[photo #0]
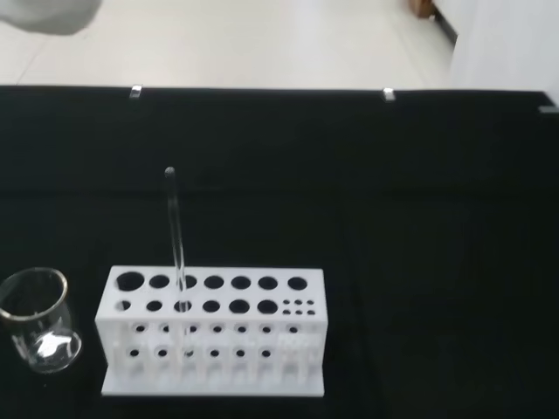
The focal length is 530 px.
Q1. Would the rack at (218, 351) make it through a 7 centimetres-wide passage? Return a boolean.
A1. False

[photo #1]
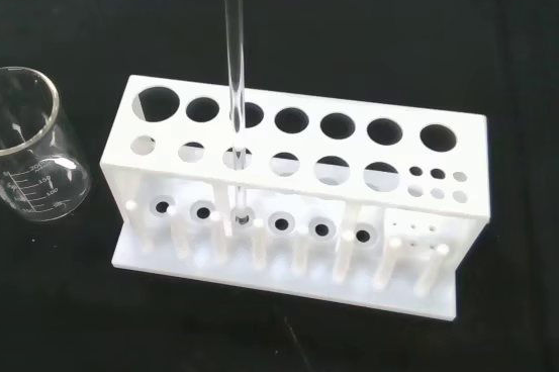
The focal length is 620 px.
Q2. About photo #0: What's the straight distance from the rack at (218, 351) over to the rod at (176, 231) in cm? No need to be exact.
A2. About 17 centimetres.

